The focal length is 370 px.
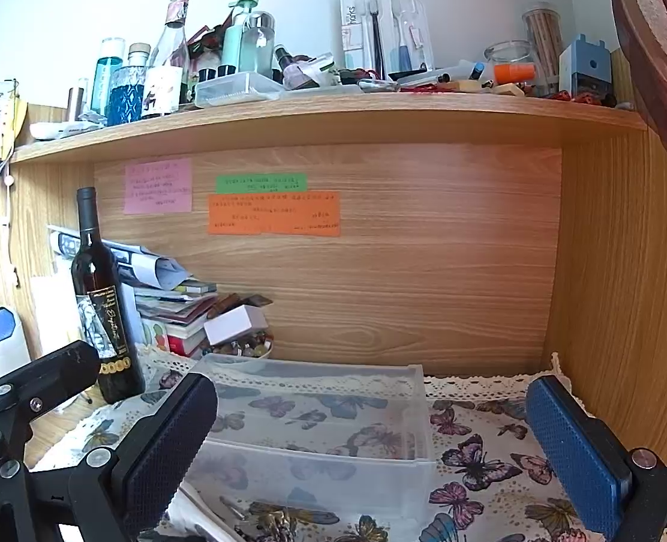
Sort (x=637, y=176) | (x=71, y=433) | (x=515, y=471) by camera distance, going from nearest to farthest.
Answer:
1. (x=637, y=176)
2. (x=515, y=471)
3. (x=71, y=433)

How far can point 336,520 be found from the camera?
263 mm

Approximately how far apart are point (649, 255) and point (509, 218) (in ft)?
0.788

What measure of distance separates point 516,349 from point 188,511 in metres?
0.485

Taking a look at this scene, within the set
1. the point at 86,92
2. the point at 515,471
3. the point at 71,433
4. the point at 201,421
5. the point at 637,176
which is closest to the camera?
the point at 201,421

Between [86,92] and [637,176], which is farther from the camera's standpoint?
[86,92]

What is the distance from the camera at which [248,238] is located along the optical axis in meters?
0.548

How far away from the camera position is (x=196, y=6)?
49.6 centimetres

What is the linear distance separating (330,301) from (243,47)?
1.235 ft

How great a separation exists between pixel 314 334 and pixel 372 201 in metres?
0.217

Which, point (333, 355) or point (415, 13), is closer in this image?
point (415, 13)

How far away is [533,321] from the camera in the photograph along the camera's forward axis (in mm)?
490

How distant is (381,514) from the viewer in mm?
269

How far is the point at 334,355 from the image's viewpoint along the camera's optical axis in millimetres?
559

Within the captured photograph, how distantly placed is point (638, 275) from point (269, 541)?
0.400 meters

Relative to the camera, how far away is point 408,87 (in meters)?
0.280

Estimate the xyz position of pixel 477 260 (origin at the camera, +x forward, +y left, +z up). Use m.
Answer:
(0.492, -0.200, 0.015)

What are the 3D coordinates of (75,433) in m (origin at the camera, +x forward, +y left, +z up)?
(0.344, 0.326, -0.196)

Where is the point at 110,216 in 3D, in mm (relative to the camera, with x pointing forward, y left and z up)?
(587, 413, 99)

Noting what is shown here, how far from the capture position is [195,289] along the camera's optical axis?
52.9 centimetres

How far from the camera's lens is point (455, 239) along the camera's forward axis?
0.492 meters

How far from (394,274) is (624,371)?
0.330 meters

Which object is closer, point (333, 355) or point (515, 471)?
point (515, 471)
